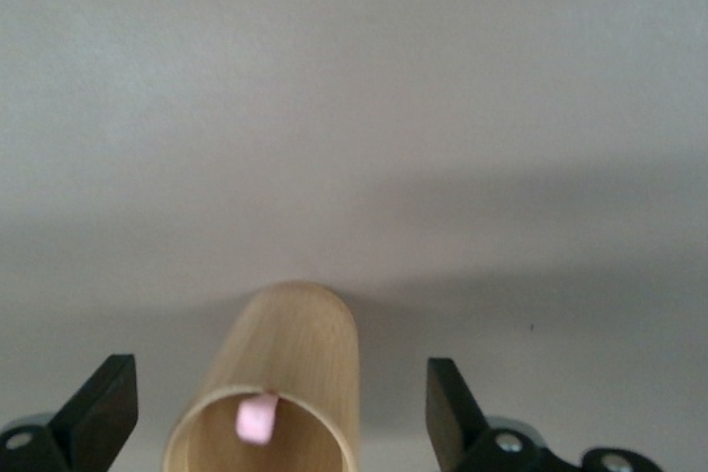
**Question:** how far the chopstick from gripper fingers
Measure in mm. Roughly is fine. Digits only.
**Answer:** 43

